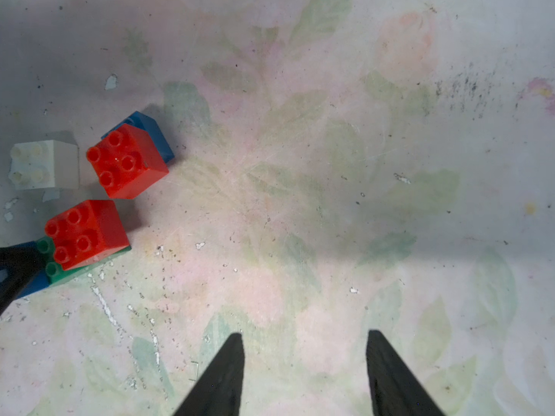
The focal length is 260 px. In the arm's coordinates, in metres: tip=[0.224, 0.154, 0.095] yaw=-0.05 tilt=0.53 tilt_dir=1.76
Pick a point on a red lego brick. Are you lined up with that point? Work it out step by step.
Red lego brick: pixel (126, 160)
Where the gripper would land: (314, 277)
Gap right in the picture ≈ -0.112 m
Gap up in the picture ≈ 0.071 m
Picture right, in the arm's axes = (cos(yaw), sin(yaw)) = (cos(-0.05), sin(-0.05)) = (0.999, -0.050)
Picture up, in the arm's axes = (-sin(yaw), cos(yaw)) = (0.050, 0.999)
Move = gap right · picture right + gap up · picture up = -0.112 · (0.999, -0.050) + 0.071 · (0.050, 0.999) = (-0.108, 0.077) m
New position = tip + move = (0.224, 0.154) + (-0.108, 0.077) = (0.116, 0.231) m
Length of the move = √((-0.108)² + 0.077²) = 0.133 m
Lined up (within 0.02 m)? 0.133 ≥ 0.02, so no
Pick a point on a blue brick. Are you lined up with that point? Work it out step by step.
Blue brick: pixel (144, 122)
Where the gripper would land: (314, 277)
Gap right in the picture ≈ -0.118 m
Gap up in the picture ≈ 0.099 m
Picture right, in the arm's axes = (cos(yaw), sin(yaw)) = (cos(-0.05), sin(-0.05)) = (0.999, -0.050)
Picture up, in the arm's axes = (-sin(yaw), cos(yaw)) = (0.050, 0.999)
Move = gap right · picture right + gap up · picture up = -0.118 · (0.999, -0.050) + 0.099 · (0.050, 0.999) = (-0.113, 0.105) m
New position = tip + move = (0.224, 0.154) + (-0.113, 0.105) = (0.111, 0.259) m
Length of the move = √((-0.113)² + 0.105²) = 0.154 m
Lined up (within 0.02 m)? 0.154 ≥ 0.02, so no
